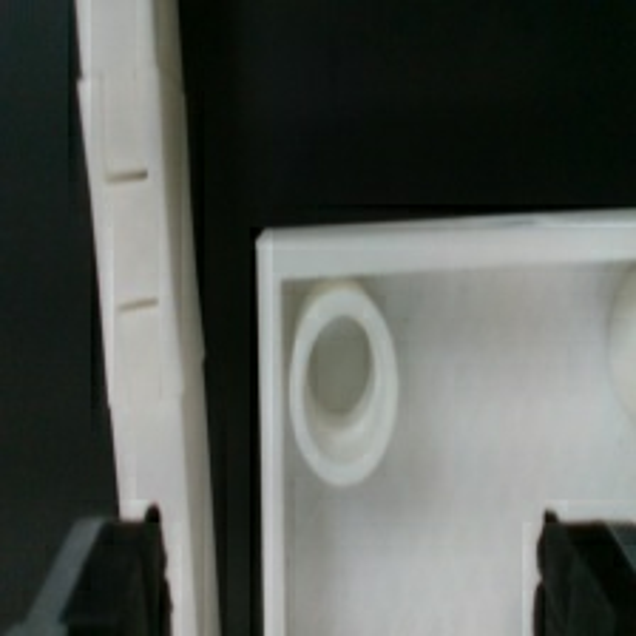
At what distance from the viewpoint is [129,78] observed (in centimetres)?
12.4

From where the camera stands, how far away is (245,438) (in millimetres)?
162

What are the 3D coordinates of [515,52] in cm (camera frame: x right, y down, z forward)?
(6.6, -5.1, 15.5)

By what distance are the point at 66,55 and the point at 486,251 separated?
13.9 cm

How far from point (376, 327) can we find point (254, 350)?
4.6 centimetres

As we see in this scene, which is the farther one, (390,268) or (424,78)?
(424,78)

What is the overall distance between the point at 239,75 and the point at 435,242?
0.073 metres

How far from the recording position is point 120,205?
127 mm

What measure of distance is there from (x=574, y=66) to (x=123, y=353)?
0.158m

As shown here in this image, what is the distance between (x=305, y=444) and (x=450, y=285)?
0.062 m

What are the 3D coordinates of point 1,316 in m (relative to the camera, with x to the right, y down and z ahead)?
(-0.110, 0.001, 0.154)

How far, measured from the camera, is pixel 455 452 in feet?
0.540

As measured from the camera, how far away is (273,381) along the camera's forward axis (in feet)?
0.445

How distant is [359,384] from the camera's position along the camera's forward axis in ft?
0.526

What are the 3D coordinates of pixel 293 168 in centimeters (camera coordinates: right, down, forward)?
(-1.0, -2.8, 15.5)

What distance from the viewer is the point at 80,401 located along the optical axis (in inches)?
6.22

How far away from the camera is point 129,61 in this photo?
0.405 feet

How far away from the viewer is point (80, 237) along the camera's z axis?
0.153 m

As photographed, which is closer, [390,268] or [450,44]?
[390,268]

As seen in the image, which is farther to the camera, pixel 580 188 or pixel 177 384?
pixel 580 188

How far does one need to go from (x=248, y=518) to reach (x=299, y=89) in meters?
0.088
